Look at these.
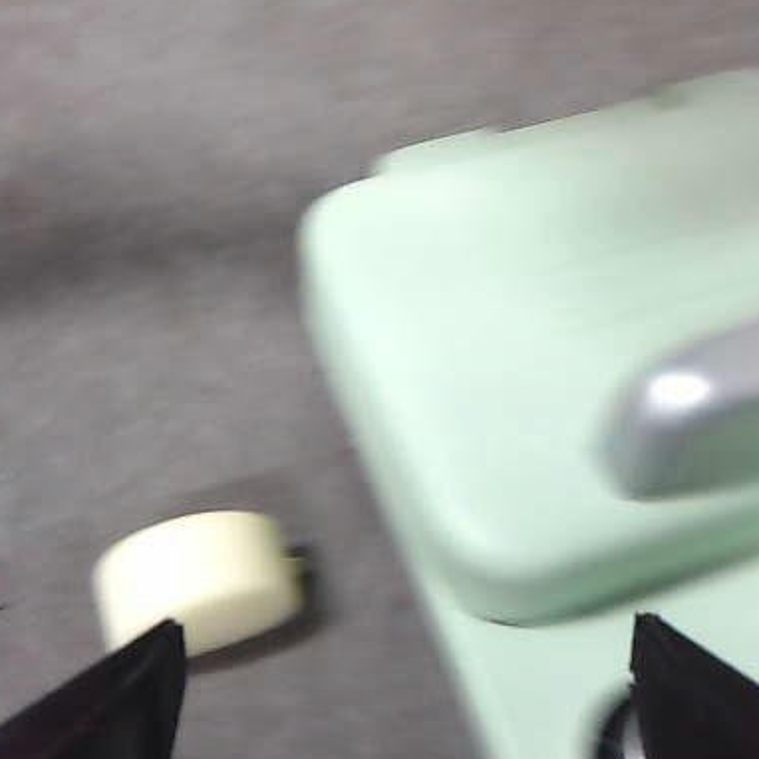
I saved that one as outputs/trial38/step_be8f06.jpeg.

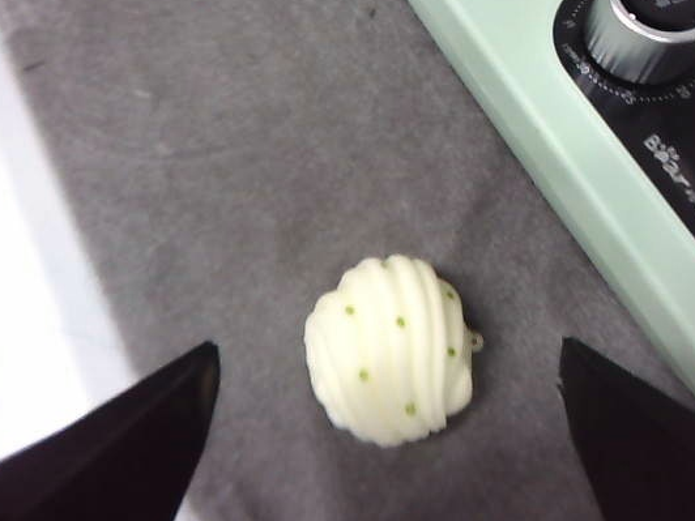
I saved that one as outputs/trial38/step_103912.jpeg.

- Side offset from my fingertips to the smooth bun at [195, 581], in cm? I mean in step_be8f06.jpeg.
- left by 6.8 cm
